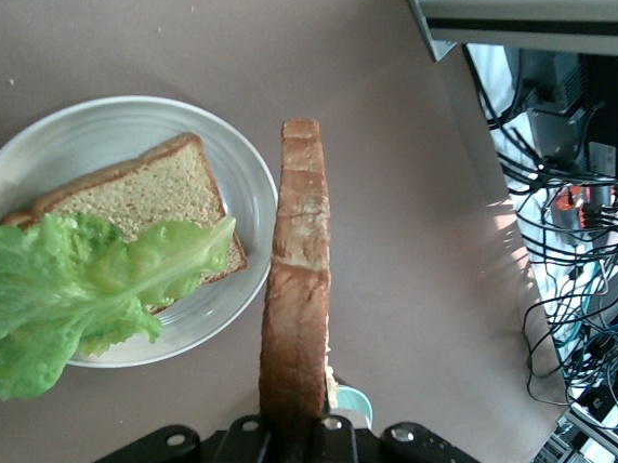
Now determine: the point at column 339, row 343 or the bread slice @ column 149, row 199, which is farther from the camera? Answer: the point at column 339, row 343
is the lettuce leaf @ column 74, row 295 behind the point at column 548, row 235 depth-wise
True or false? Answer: false
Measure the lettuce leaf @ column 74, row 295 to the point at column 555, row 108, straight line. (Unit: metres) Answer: approx. 0.52 metres
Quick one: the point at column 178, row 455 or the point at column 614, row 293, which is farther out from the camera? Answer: the point at column 614, row 293
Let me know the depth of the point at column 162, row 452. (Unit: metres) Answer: approx. 0.10 metres
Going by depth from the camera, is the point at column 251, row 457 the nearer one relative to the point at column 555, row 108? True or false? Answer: true
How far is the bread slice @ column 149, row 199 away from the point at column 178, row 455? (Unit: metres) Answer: approx. 0.21 metres
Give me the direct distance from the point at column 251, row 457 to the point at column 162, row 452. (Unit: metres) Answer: approx. 0.02 metres
